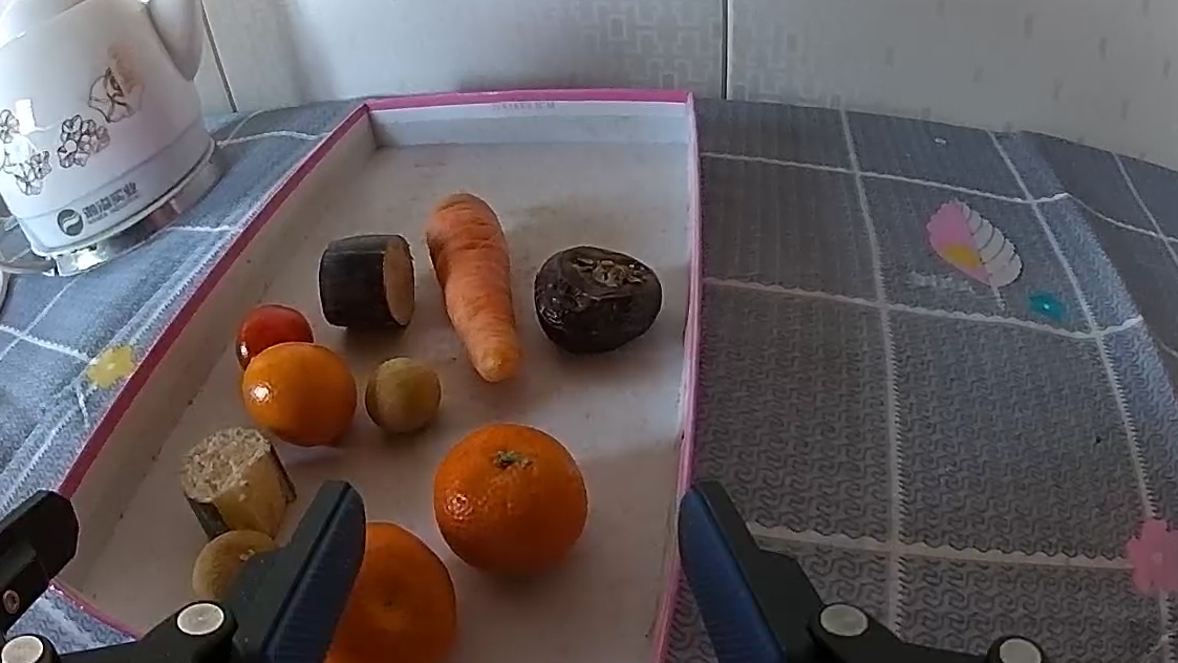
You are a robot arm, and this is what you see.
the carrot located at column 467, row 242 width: 2.4 cm
